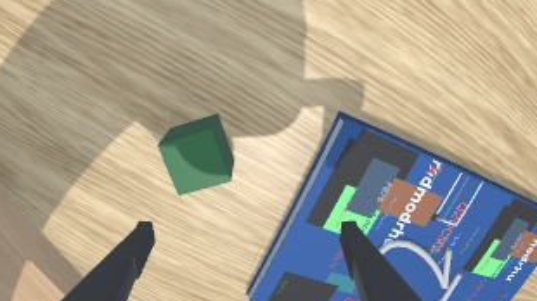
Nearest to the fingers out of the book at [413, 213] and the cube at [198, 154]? the cube
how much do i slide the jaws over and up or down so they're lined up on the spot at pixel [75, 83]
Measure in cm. left by 10.0 cm, then up by 5.4 cm
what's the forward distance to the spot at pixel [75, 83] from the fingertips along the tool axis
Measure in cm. 5.9 cm
